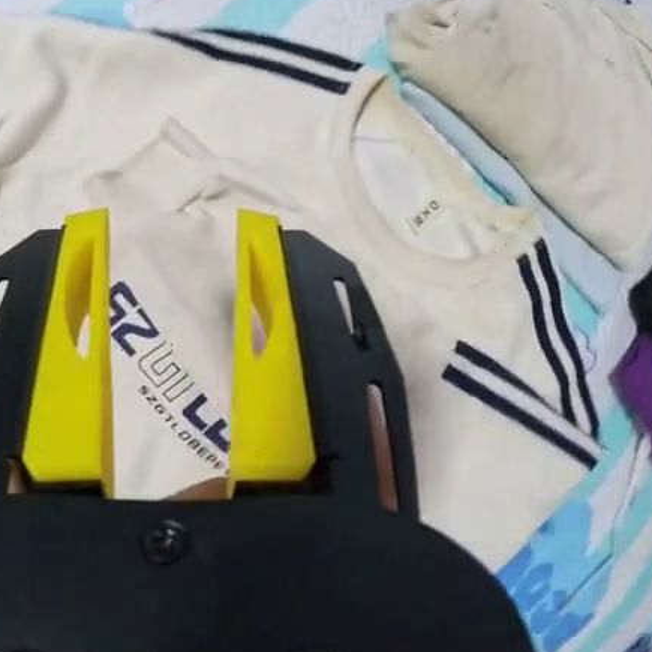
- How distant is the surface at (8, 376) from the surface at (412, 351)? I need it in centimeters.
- ~30.9 centimeters
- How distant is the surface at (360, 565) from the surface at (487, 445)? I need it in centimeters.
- ~33.0 centimeters
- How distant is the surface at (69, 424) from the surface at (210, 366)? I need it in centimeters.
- ~26.2 centimeters
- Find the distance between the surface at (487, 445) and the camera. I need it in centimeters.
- ~35.1 centimeters
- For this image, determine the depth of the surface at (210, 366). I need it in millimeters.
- ~318 millimeters
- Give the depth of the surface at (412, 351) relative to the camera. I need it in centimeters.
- ~34.5 centimeters
